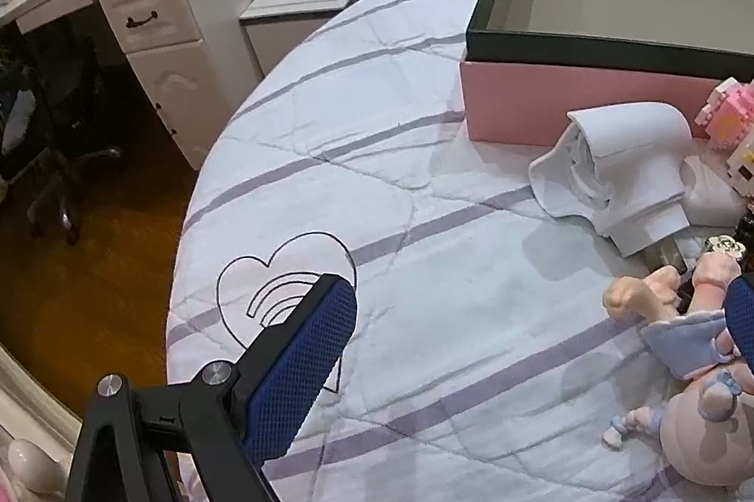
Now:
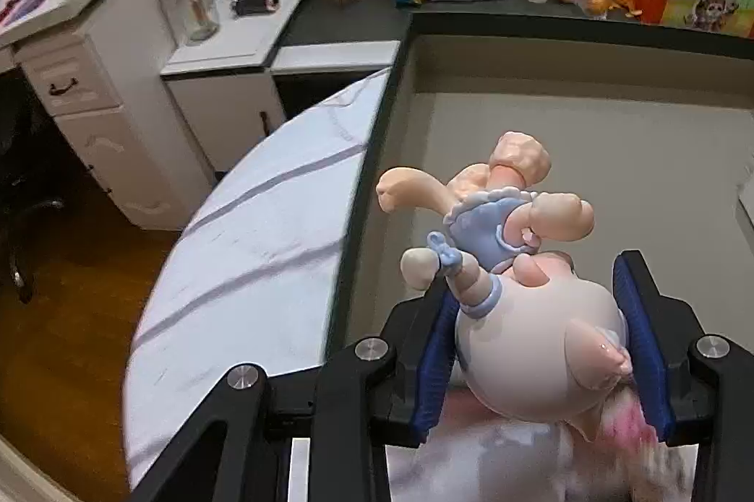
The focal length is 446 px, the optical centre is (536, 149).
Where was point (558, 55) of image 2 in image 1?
out of view
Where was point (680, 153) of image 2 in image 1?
[749, 10]
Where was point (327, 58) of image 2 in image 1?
hidden
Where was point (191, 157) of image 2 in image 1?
hidden
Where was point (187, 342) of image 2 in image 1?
[291, 109]
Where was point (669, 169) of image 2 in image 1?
[741, 17]
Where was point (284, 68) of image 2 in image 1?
hidden
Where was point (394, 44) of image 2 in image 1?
out of view
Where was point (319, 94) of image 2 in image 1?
hidden
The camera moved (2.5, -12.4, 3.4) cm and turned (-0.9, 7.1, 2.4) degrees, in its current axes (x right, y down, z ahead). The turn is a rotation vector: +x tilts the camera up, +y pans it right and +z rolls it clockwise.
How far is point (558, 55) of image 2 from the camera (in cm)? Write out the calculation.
In image 1: out of view, so can't triangulate
Depth by eye ≈ 31.1 cm
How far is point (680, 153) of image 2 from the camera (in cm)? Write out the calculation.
In image 1: (749, 10)
Lens distortion: too large to triangulate
Depth by eye ≈ 29.5 cm
